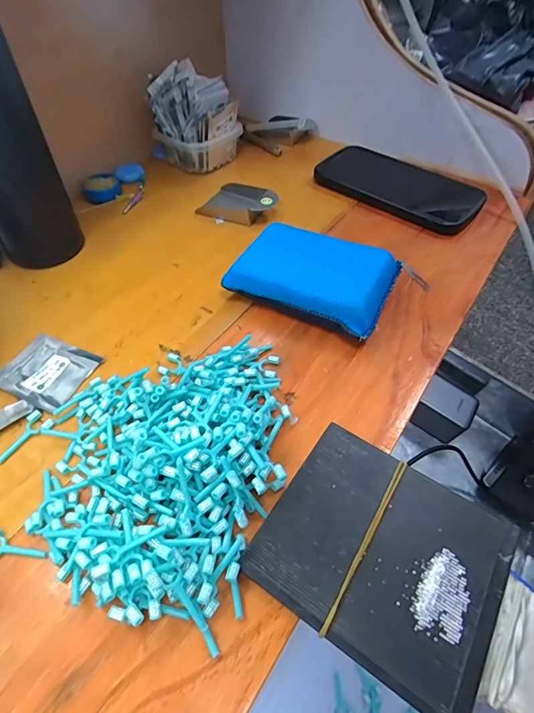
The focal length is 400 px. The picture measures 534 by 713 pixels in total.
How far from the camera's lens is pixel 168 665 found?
170mm

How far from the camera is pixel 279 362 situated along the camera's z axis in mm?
271

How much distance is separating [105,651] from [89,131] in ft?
1.431

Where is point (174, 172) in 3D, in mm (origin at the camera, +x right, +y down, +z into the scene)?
(-101, -201, 440)

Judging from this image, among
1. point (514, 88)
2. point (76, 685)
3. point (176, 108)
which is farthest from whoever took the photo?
point (514, 88)

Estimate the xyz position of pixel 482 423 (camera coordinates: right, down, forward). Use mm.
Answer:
(290, 90, 540)

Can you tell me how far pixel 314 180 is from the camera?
42.1cm

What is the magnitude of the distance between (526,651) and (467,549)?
43 millimetres

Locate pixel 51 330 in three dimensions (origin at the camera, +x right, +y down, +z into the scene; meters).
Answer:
(-0.158, -0.019, 0.294)

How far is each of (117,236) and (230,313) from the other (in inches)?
5.85

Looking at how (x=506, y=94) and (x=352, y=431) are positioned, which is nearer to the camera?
(x=352, y=431)

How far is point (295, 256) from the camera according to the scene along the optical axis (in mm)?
299

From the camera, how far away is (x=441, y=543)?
0.649 feet

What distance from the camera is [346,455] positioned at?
0.743 feet

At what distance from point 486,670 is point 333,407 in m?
0.138

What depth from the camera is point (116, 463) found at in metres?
0.210

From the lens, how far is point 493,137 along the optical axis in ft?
1.257

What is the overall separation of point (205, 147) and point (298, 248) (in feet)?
0.627

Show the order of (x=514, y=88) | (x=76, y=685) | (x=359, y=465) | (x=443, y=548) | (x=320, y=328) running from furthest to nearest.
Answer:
(x=514, y=88) → (x=320, y=328) → (x=359, y=465) → (x=443, y=548) → (x=76, y=685)

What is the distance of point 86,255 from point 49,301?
61 mm

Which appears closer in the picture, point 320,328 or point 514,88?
point 320,328

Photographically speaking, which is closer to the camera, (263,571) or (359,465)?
(263,571)

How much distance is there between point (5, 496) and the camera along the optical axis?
0.218 meters
